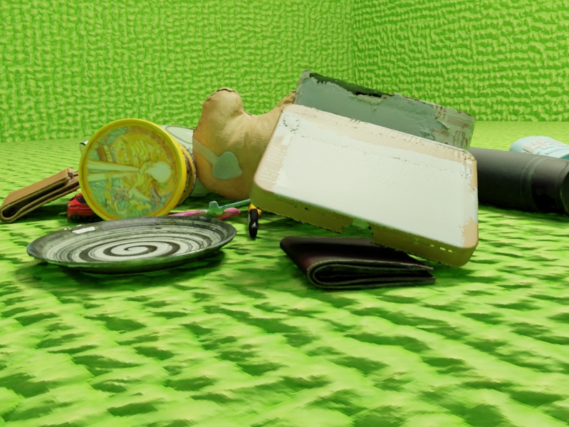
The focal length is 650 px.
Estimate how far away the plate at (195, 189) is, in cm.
93.0
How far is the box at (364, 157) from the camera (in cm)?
60.2
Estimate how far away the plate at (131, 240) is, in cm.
57.2
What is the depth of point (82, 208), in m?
0.782
